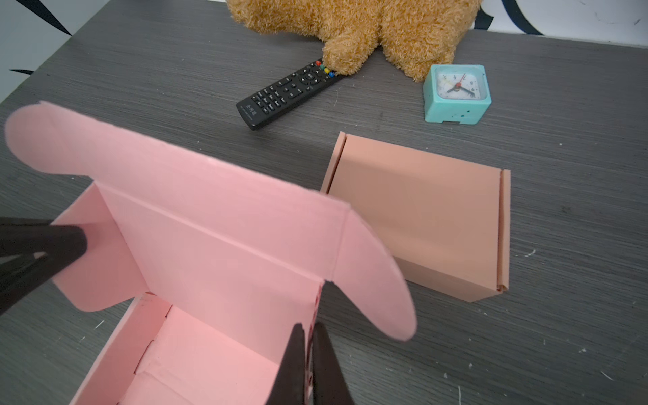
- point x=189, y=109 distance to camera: 0.330 m
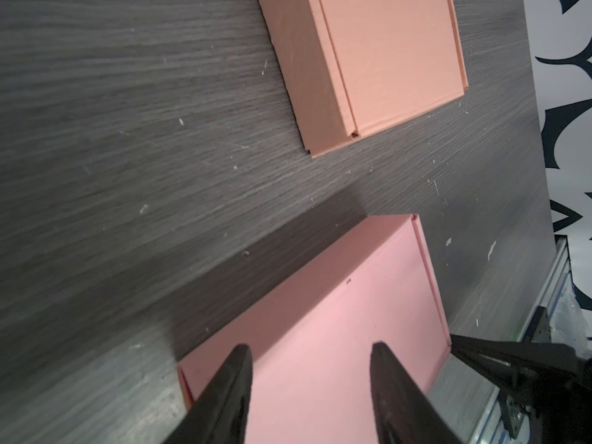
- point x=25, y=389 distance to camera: 0.105 m
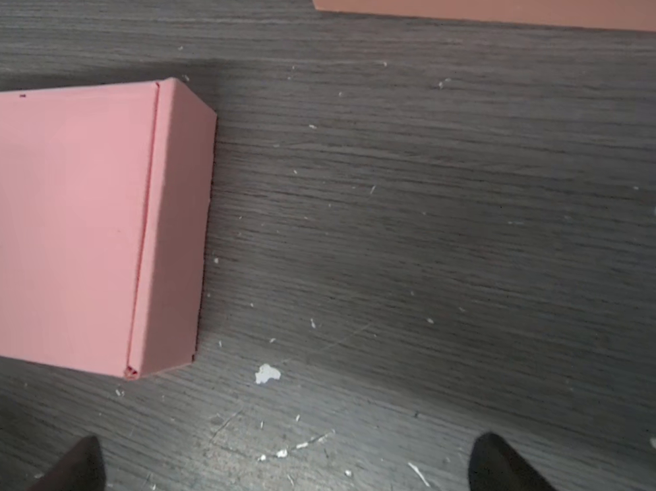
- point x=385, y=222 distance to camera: 0.176 m
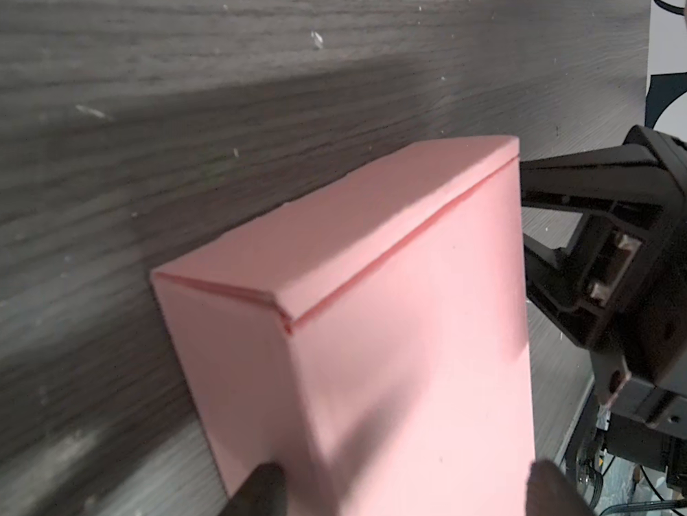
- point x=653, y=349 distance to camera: 0.143 m
